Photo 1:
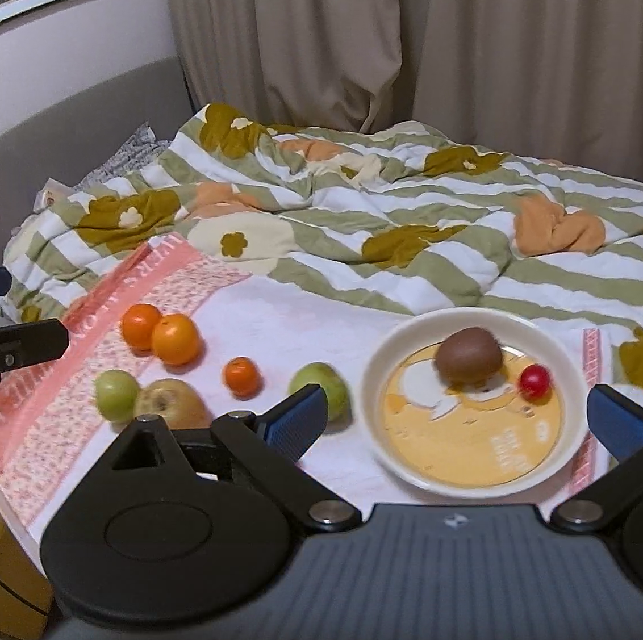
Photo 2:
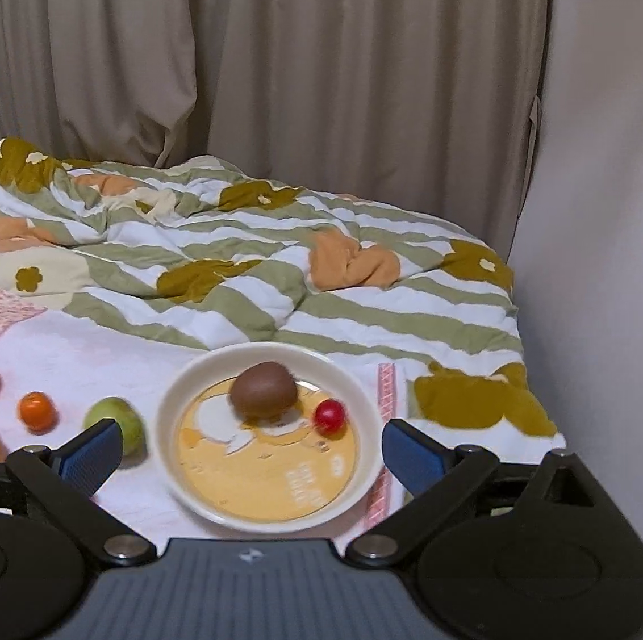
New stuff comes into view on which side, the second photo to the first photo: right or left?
left
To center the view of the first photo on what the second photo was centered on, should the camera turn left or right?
right
